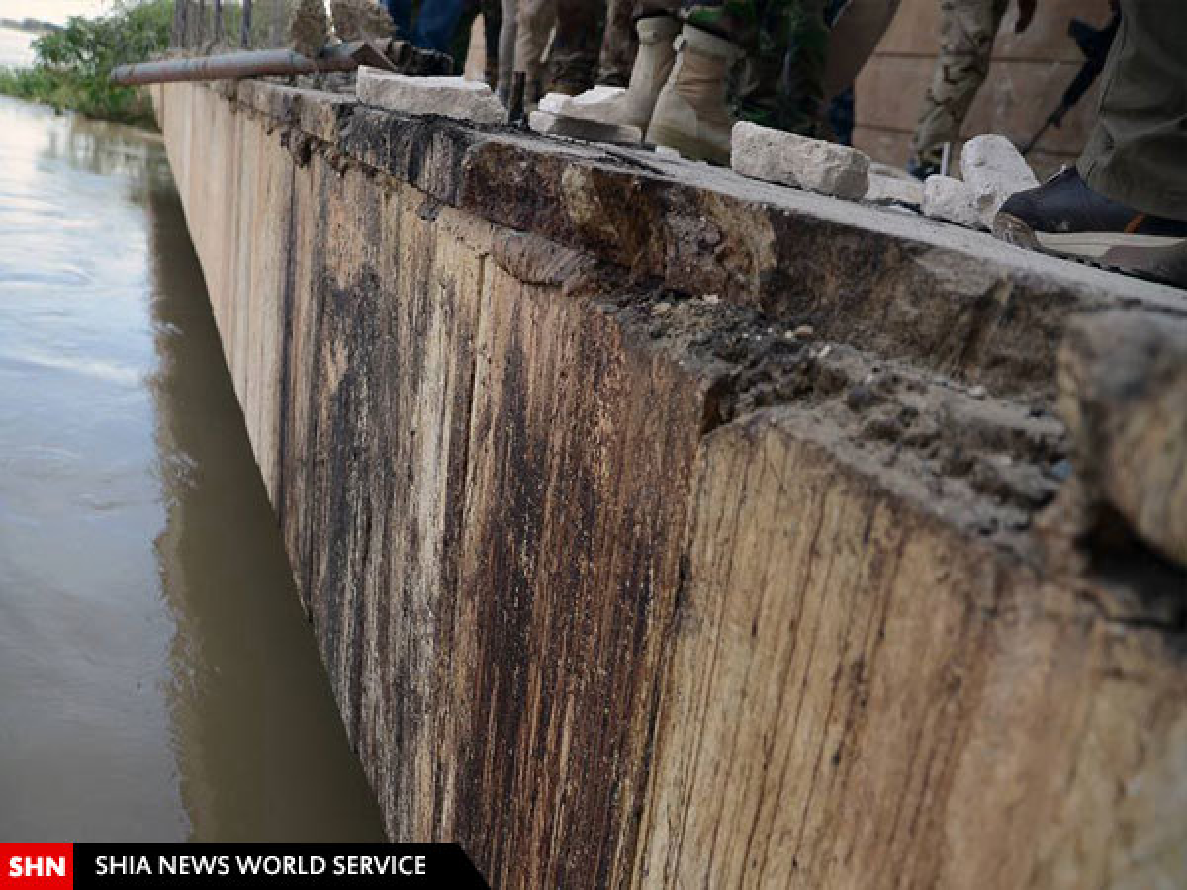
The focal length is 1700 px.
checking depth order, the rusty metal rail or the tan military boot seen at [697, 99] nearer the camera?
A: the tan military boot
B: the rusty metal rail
A: the tan military boot
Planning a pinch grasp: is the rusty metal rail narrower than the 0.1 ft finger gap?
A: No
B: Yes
A: No
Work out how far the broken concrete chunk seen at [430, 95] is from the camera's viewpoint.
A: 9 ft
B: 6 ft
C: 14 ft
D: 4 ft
A: 9 ft
